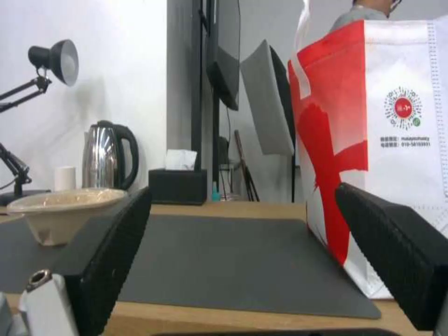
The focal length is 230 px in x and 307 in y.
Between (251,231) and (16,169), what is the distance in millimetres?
847

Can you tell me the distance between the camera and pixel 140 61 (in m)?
0.932

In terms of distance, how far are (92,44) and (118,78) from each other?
0.541 ft

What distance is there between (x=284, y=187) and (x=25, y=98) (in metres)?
3.505

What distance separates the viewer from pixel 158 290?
305 mm

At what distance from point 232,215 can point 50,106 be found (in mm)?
918

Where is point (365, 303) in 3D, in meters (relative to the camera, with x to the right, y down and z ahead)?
(0.170, 0.124, 0.282)

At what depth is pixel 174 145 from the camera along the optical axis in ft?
3.309

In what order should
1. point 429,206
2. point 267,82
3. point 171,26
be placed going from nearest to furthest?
point 429,206 → point 171,26 → point 267,82

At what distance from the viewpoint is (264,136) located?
7.092 ft

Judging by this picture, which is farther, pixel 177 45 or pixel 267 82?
pixel 267 82

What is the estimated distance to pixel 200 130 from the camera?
105.0 cm

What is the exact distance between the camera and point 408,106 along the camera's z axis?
0.288m

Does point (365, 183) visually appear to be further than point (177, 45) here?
No

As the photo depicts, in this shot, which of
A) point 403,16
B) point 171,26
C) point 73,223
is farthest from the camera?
point 403,16

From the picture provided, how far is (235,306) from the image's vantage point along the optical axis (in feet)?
0.901

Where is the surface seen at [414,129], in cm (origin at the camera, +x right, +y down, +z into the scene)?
(23.2, -3.8, 28.4)

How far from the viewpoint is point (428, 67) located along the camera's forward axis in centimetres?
29.2

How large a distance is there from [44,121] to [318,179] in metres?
1.176

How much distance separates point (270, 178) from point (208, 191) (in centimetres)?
269.6

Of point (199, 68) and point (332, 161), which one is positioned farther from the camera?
point (199, 68)

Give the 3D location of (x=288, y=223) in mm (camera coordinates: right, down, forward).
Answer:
(166, 111, 624)

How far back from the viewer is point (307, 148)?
15.00 inches
